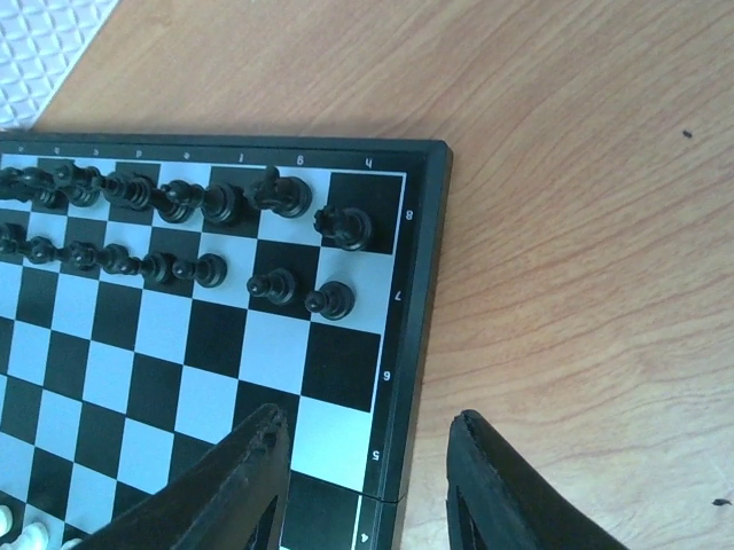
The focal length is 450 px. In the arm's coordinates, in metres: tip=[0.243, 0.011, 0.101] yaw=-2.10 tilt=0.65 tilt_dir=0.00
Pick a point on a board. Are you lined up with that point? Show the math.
Board: pixel (129, 372)
Where the gripper would land, going straight down: (456, 367)
Error right in the image ≈ -0.159 m
Error up in the image ≈ -0.007 m
Image right, in the arm's axes = (cos(yaw), sin(yaw)) = (cos(-2.10), sin(-2.10)) = (-0.505, -0.863)
Image up, in the arm's axes = (-sin(yaw), cos(yaw)) = (0.863, -0.505)
Move = error right × image right + error up × image up = -0.159 × (-0.505, -0.863) + (-0.007) × (0.863, -0.505) = (0.074, 0.141) m
Goal = tip + move = (0.243, 0.011) + (0.074, 0.141) = (0.317, 0.152) m
Length of the move = √(0.074² + 0.141²) = 0.159 m
Lined up (within 0.02 m)? 0.159 ≥ 0.02, so no
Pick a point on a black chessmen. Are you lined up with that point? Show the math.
Black chessmen: pixel (333, 300)
Where the gripper would land, going straight down: (456, 367)
Error right in the image ≈ -0.043 m
Error up in the image ≈ 0.027 m
Image right, in the arm's axes = (cos(yaw), sin(yaw)) = (cos(-2.10), sin(-2.10)) = (-0.505, -0.863)
Image up, in the arm's axes = (-sin(yaw), cos(yaw)) = (0.863, -0.505)
Move = error right × image right + error up × image up = -0.043 × (-0.505, -0.863) + 0.027 × (0.863, -0.505) = (0.045, 0.023) m
Goal = tip + move = (0.243, 0.011) + (0.045, 0.023) = (0.288, 0.034) m
Length of the move = √(0.045² + 0.023²) = 0.051 m
Lined up (within 0.02 m)? 0.051 ≥ 0.02, so no
